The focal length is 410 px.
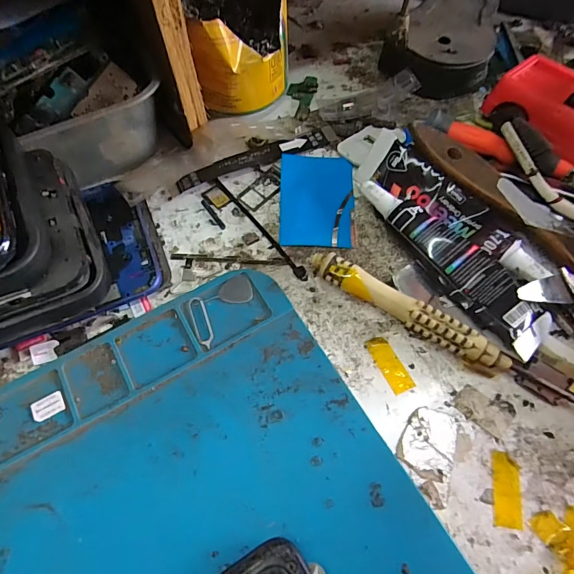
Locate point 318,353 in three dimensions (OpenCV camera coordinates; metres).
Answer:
(0.014, 0.029, 0.179)

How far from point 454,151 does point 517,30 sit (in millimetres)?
161

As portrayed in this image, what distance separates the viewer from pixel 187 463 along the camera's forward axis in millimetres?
158

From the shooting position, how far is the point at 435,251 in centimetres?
18.7

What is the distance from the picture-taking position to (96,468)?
0.158 meters

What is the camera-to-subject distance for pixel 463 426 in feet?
0.539

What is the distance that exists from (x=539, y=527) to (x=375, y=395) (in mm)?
72

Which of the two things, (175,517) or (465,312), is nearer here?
(175,517)

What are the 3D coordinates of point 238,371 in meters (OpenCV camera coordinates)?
(-0.021, 0.037, 0.175)

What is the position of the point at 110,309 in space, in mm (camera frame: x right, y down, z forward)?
(-83, 10, 189)

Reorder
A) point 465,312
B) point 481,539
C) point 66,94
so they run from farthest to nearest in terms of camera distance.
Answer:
point 66,94 → point 465,312 → point 481,539

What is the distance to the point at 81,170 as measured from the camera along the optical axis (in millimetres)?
212

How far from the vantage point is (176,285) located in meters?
0.196

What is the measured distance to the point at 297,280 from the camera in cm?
19.7

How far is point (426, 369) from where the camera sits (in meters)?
0.175

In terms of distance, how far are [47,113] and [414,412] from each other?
8.78 inches

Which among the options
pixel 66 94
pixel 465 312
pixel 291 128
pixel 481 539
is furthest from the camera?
pixel 291 128

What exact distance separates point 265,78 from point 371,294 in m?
0.137

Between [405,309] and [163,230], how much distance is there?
12.7 cm

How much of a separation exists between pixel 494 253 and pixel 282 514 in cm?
14.3

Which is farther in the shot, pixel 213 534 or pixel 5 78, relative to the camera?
pixel 5 78

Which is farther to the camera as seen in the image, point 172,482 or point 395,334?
point 395,334

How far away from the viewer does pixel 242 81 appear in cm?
22.0
